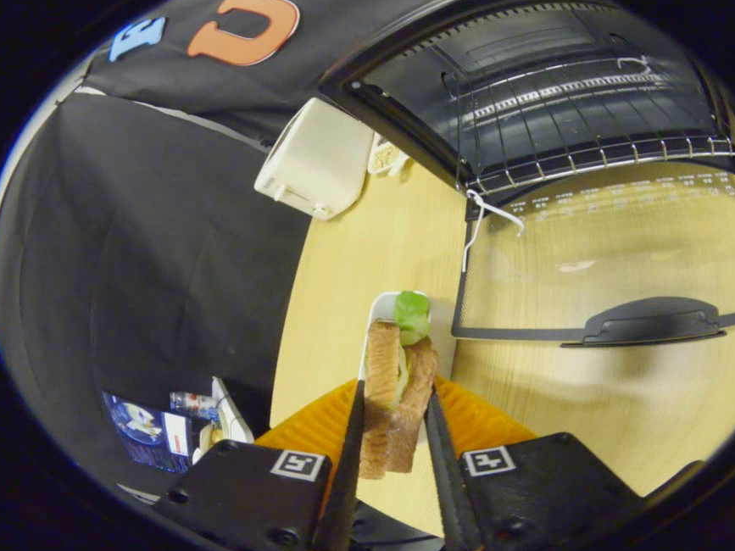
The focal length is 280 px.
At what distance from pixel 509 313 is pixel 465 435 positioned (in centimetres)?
14.3

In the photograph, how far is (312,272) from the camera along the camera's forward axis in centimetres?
50.5

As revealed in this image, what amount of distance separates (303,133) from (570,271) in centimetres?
38.5

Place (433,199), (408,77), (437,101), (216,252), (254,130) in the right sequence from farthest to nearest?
(216,252)
(254,130)
(433,199)
(437,101)
(408,77)

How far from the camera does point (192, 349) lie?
29.97 inches

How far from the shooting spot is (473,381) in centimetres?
19.8

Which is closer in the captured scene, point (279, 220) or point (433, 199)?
point (433, 199)

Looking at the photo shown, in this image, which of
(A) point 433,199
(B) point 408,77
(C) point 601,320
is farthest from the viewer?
(A) point 433,199

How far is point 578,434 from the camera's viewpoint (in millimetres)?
112

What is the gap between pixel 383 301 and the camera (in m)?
0.24

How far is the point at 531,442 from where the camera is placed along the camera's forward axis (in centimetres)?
6.0

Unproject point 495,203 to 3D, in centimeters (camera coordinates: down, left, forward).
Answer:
(-7.1, -10.6, 20.8)

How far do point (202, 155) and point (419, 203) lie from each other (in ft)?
2.57

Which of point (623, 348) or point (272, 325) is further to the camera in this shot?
point (272, 325)

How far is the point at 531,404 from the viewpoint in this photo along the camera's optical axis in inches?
5.96

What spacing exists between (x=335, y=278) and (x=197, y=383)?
0.76 meters

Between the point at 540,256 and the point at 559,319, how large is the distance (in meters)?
0.06

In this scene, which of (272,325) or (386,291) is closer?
(386,291)

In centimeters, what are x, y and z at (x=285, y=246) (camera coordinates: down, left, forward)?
(-11.4, 28.0, 91.2)

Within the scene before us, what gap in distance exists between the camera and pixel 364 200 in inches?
16.89

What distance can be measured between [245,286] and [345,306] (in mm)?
605

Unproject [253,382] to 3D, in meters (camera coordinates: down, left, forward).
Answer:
(0.435, 0.420, 0.871)

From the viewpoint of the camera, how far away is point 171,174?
26.19 inches
